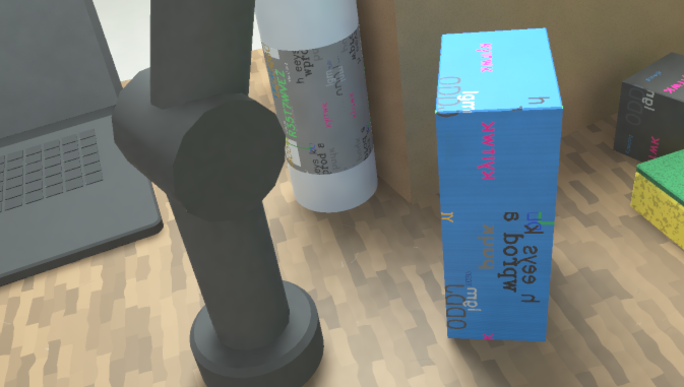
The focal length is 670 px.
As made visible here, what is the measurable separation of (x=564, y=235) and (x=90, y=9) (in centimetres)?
55.2

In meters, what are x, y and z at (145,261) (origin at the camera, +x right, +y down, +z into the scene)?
(-0.162, 0.056, 0.549)

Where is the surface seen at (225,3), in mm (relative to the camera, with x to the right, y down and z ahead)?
(-53, -86, 302)

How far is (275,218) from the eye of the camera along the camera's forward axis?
57.2 cm

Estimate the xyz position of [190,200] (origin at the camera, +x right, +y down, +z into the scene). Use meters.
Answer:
(-0.073, 0.003, 0.319)

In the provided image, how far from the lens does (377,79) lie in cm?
52.9

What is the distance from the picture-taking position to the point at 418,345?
443 mm

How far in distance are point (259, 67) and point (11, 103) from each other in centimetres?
28.3

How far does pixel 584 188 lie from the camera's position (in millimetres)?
552

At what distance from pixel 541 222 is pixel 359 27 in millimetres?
219

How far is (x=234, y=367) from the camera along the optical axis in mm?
403

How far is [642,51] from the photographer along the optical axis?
0.61 meters

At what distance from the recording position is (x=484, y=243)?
39.0cm

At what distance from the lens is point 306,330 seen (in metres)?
0.42

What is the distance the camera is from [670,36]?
0.62 m

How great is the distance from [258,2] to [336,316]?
0.23m
